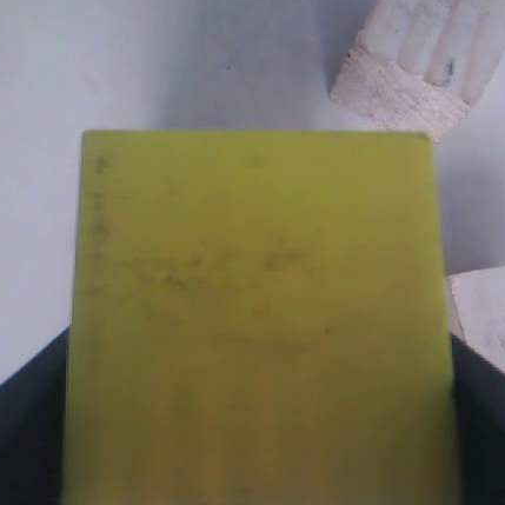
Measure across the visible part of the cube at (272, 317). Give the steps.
Real span ≈ 5.8 cm
Endpoints: (73, 317), (446, 317)
Span in pixels = 446 − 73 = 373 px
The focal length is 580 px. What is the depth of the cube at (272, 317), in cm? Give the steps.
Depth = focal length × real span ÷ span in pixels = 580 × 5.8 ÷ 373 = 9.0 cm
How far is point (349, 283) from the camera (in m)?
0.090
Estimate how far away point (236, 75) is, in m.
0.261
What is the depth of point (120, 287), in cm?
8.9
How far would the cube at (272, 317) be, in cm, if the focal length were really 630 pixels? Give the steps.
Depth = focal length × real span ÷ span in pixels = 630 × 5.8 ÷ 373 = 9.8 cm
